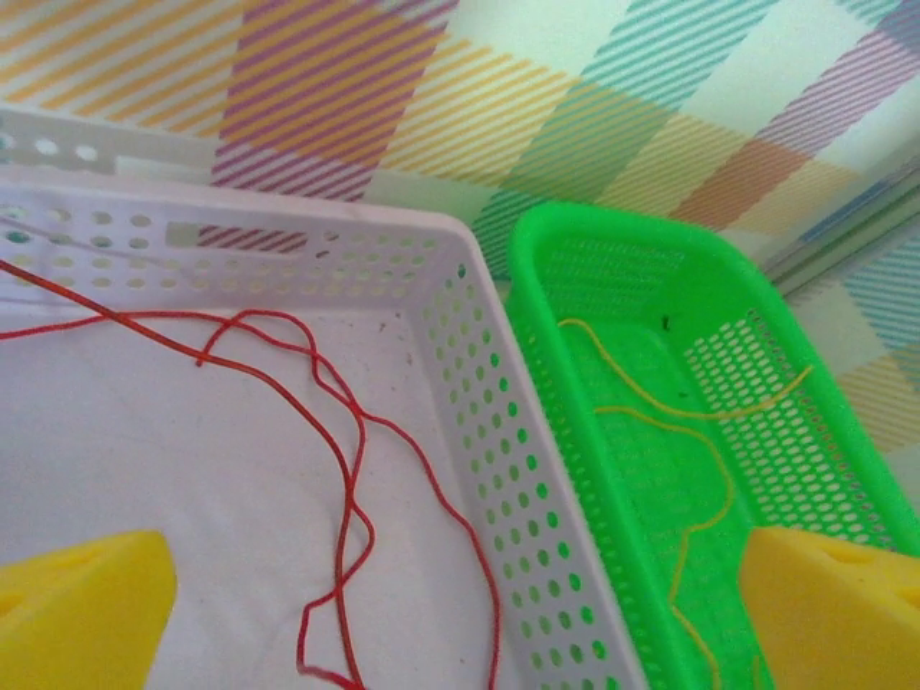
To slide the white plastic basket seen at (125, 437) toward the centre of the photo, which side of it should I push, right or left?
Left.
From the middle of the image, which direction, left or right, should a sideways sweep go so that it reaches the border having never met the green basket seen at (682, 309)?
Left.
